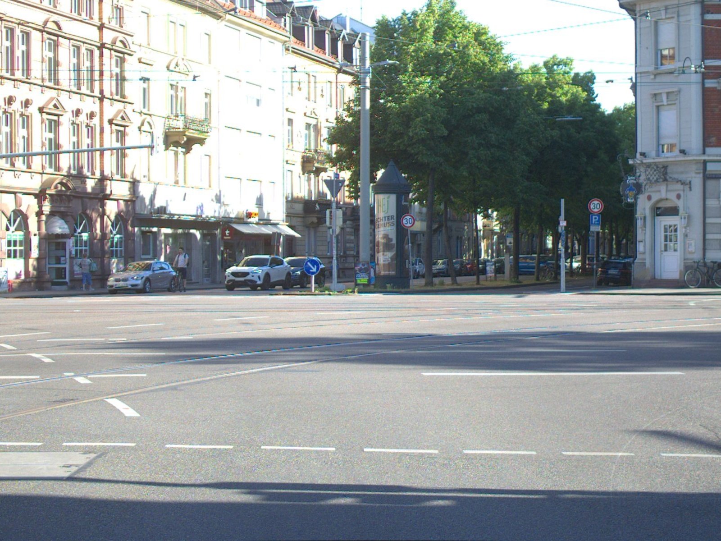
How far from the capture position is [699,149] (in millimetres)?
57797

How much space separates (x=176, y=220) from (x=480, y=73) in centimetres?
1966

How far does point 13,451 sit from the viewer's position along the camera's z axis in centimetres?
1055

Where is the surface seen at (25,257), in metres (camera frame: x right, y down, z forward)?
(-14.28, -0.56, 65.71)

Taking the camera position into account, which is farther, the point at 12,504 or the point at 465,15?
the point at 465,15

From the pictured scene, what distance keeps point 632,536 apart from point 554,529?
41 cm

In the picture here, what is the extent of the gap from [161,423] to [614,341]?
449 inches

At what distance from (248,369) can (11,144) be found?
4891 centimetres

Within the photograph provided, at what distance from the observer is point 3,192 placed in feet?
208

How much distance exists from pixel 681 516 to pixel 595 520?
55cm

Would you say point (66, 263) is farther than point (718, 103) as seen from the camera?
Yes

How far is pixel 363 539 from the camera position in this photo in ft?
25.6

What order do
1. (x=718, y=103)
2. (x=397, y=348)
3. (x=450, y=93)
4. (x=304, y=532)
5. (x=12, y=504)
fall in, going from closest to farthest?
(x=304, y=532), (x=12, y=504), (x=397, y=348), (x=718, y=103), (x=450, y=93)

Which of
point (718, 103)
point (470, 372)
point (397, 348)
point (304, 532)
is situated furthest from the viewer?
point (718, 103)

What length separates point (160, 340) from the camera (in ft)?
73.5

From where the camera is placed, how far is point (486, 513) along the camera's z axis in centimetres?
858

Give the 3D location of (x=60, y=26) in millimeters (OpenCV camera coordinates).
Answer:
(-13229, -10664, 68049)

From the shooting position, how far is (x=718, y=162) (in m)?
57.5

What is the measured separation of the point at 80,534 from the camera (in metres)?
7.79

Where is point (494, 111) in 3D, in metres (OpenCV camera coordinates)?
(6.02, -7.12, 69.53)

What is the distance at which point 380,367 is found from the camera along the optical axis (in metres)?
17.7

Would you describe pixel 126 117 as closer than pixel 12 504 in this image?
No

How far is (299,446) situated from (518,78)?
195 feet
